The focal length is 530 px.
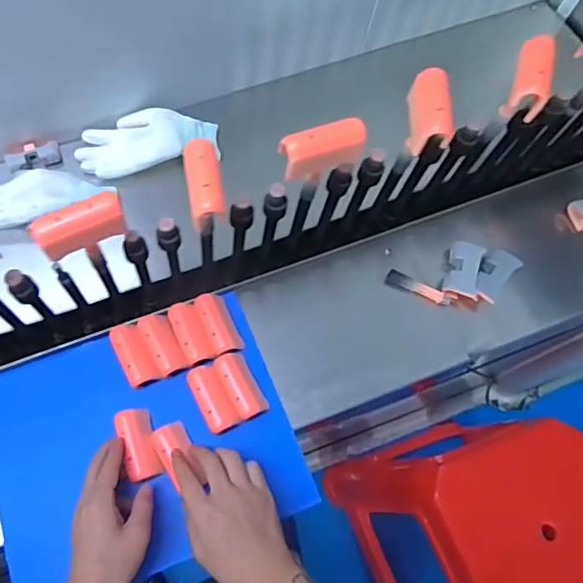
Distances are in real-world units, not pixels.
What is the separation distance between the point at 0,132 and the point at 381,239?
0.584 m

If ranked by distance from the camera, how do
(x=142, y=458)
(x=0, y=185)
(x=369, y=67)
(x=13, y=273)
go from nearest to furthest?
1. (x=13, y=273)
2. (x=142, y=458)
3. (x=0, y=185)
4. (x=369, y=67)

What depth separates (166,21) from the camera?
28.09 inches

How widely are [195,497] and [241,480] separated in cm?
4.9

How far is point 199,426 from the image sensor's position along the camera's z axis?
2.168 ft

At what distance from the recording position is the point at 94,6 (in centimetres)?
67.6

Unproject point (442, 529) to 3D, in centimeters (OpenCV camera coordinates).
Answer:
(24.2, 39.2, 94.6)

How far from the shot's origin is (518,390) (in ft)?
5.349

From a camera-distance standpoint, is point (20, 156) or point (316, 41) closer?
point (20, 156)

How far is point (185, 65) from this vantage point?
0.759m

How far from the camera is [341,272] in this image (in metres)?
0.837

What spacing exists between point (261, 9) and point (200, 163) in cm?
38.4

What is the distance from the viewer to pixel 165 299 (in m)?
0.667

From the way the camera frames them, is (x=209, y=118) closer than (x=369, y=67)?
Yes

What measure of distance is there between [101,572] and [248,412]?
21.8 cm

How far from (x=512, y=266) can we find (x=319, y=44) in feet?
1.416

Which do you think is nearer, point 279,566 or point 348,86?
point 279,566

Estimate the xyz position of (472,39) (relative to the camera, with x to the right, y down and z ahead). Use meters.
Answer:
(0.336, -0.480, 1.049)

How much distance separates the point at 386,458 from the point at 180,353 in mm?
878

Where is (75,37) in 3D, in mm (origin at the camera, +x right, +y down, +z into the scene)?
(-300, -354, 692)

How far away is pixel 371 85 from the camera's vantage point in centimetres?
94.1

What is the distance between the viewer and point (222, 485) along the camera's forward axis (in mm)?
537

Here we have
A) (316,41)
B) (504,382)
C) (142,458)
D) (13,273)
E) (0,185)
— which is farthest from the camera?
(504,382)
